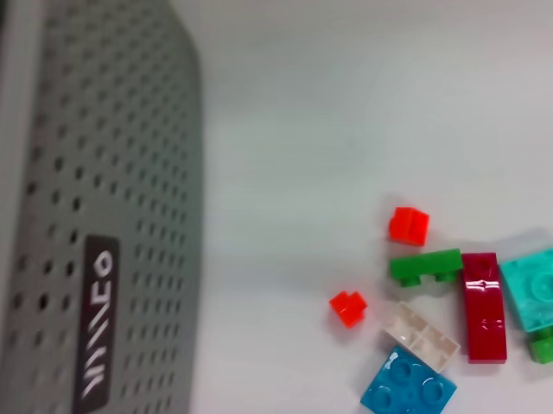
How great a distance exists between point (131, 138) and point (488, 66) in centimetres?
18.1

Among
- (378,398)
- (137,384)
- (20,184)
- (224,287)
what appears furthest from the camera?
(224,287)

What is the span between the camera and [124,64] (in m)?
0.200

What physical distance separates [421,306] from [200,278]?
0.110 meters

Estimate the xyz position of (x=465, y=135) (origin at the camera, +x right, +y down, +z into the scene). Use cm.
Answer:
(9.6, -3.7, 26.3)

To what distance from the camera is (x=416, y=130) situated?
0.882ft

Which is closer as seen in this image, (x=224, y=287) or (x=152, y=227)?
(x=152, y=227)

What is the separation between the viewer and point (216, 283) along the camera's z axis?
276mm

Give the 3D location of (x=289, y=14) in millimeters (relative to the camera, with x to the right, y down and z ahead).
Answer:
(10, -111, 300)

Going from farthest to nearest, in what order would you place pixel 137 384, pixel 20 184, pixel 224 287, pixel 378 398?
1. pixel 224 287
2. pixel 378 398
3. pixel 137 384
4. pixel 20 184

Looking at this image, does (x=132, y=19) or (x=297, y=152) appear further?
(x=297, y=152)

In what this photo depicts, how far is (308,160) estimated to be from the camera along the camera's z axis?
0.279 meters

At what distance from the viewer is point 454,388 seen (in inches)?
9.17

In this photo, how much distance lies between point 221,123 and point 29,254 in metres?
0.168

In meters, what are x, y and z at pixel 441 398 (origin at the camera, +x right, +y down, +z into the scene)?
(0.074, 0.082, 0.230)

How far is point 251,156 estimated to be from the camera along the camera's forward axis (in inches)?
11.28

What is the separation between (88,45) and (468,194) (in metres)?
0.182

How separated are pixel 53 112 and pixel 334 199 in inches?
6.00

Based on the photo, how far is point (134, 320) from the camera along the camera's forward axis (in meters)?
0.198

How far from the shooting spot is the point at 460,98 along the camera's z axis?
26.7cm

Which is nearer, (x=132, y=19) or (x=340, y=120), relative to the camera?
(x=132, y=19)

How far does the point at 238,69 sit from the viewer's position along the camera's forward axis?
0.300 meters

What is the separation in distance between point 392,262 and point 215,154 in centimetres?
11.4
